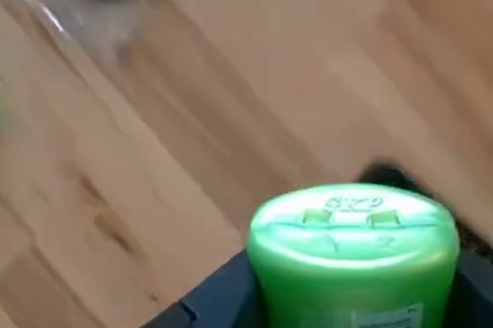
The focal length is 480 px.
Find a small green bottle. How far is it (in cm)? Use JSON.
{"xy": [354, 264], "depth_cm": 7.6}
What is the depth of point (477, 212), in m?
0.213
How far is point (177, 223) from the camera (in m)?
0.240
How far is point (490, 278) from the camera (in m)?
0.082
